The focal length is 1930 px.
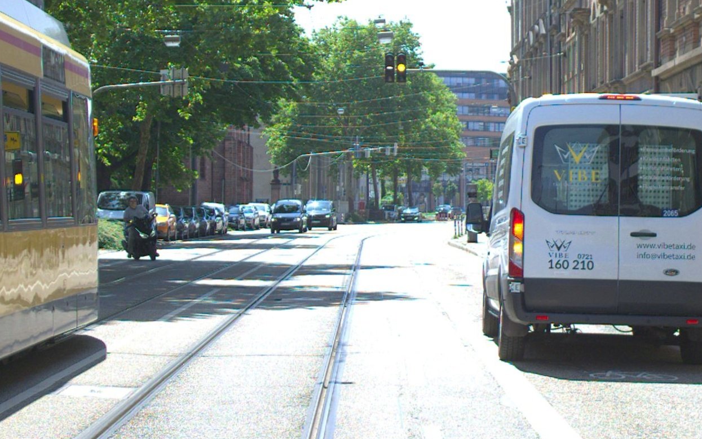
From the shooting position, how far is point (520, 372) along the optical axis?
17.3 metres

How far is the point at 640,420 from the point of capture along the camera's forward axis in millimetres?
13775

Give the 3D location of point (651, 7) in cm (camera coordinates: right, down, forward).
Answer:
(721, -506, 4635)

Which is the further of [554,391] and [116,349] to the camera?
[116,349]

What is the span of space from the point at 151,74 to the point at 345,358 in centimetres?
5174

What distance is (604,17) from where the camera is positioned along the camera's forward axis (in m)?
56.1

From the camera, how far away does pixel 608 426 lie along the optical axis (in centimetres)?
1338

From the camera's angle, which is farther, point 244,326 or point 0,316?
point 244,326

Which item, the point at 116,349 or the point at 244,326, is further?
the point at 244,326

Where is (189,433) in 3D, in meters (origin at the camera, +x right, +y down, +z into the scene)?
(-1.08, 1.42, 12.91)

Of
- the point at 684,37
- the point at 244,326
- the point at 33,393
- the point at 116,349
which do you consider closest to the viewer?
the point at 33,393

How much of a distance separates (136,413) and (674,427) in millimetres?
3833

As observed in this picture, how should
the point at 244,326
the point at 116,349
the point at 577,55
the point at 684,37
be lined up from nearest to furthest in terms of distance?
1. the point at 116,349
2. the point at 244,326
3. the point at 684,37
4. the point at 577,55

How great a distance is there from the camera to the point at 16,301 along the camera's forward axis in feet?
48.6

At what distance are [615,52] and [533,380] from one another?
38.1 m

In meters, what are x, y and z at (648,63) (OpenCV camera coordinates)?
(7.30, -3.80, 47.37)

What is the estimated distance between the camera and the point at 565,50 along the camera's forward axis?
69.5 m

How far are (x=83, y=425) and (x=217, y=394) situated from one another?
7.73 ft

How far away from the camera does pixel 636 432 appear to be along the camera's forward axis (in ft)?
42.8

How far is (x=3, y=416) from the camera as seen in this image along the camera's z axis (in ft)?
44.6

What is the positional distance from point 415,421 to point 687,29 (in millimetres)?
28397

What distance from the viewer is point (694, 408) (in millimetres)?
14649

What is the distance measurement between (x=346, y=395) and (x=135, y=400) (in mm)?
1691
